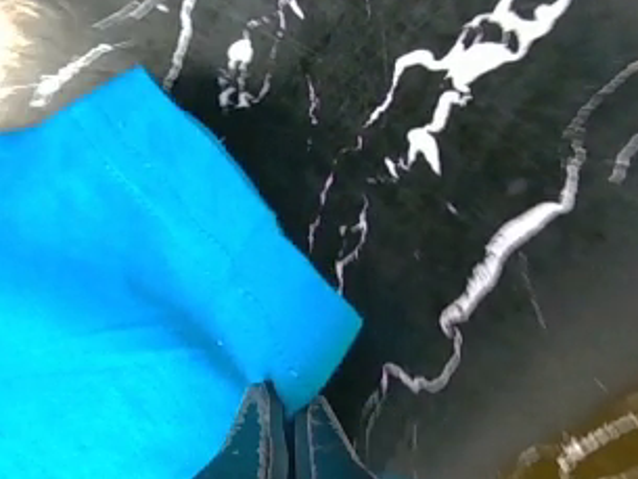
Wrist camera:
Give the 3D distance separating the spot at 457,277 and the spot at 134,17. I need it in centimeters. Reply in plain English.
Best guess: 11.7 cm.

Can you tell how far the spot at 134,109 is from the camera, in centimeters? Reply in plain English.
The camera is 22.5 cm from the spot at 134,109.

How far would I have to move to get from the spot at 74,333 to the spot at 53,183 in a straight line, in centimeters? Reply in plain English.
About 4.3 cm.

Any idea how far the spot at 197,318 is from the spot at 134,109, in centimeters? Reply in plain English.
Roughly 6.0 cm.

